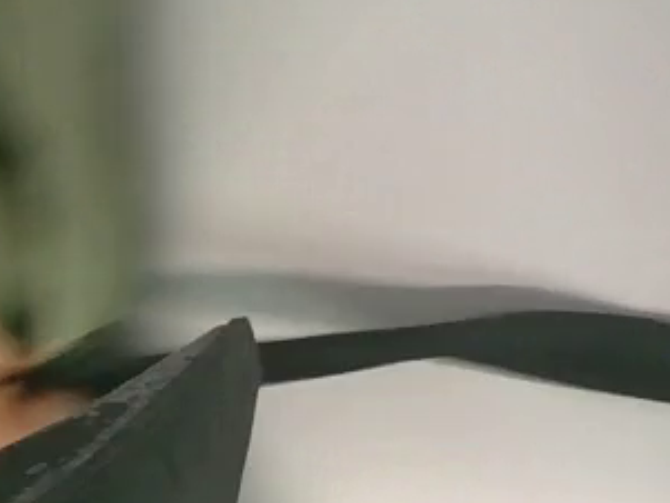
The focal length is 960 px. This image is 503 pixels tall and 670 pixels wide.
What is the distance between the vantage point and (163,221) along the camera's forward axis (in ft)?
1.147

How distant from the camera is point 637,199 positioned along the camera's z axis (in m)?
0.270

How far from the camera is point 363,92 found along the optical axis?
0.309 m

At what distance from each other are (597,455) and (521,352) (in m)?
0.039

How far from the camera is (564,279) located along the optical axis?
0.283 m

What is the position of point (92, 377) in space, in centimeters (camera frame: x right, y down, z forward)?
(-7.8, 4.1, 33.3)

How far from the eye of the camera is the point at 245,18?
327 millimetres

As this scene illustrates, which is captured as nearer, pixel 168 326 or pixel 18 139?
pixel 18 139

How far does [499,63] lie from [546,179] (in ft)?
0.124

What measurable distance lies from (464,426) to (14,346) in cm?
14.2

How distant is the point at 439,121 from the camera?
11.71 inches

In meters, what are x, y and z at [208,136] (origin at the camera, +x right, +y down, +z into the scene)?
(-0.042, -0.039, 0.338)

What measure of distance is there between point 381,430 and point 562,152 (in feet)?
0.360

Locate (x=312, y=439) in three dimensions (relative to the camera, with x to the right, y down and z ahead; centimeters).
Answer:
(-0.6, 6.4, 33.3)

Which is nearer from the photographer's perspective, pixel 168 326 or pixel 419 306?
pixel 419 306

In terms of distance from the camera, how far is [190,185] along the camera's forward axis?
34.3cm

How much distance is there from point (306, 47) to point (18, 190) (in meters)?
0.100

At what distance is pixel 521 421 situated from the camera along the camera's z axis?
0.968ft

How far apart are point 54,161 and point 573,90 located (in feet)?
0.535

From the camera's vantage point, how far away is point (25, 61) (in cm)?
31.0
